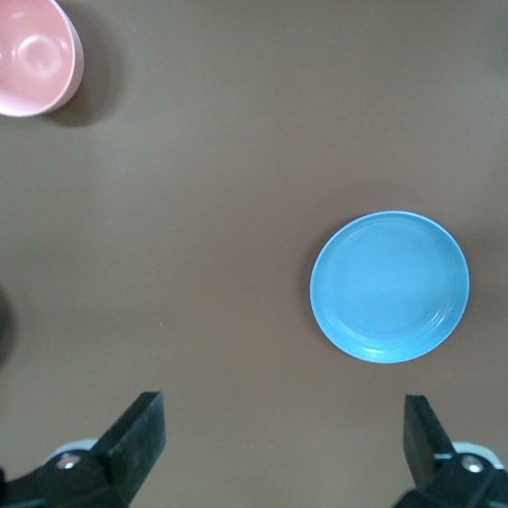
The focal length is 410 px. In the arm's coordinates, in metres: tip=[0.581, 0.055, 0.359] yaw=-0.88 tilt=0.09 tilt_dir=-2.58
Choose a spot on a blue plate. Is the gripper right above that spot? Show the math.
Blue plate: pixel (391, 275)
Where the gripper would land: (306, 245)
Offset right in the picture ≈ 0.108 m
Offset up in the picture ≈ -0.040 m
Picture right, in the arm's axes = (cos(yaw), sin(yaw)) = (cos(-0.88), sin(-0.88)) = (0.637, -0.771)
Picture up, in the arm's axes = (-sin(yaw), cos(yaw)) = (0.771, 0.637)
Move = offset right × picture right + offset up × picture up = 0.108 × (0.637, -0.771) + (-0.040) × (0.771, 0.637) = (0.038, -0.109) m
Target = tip + move = (0.581, 0.055) + (0.038, -0.109) = (0.619, -0.054) m
Distance to move = √(0.038² + (-0.109)²) = 0.115 m
Lined up (within 0.02 m)? 0.115 ≥ 0.02, so no
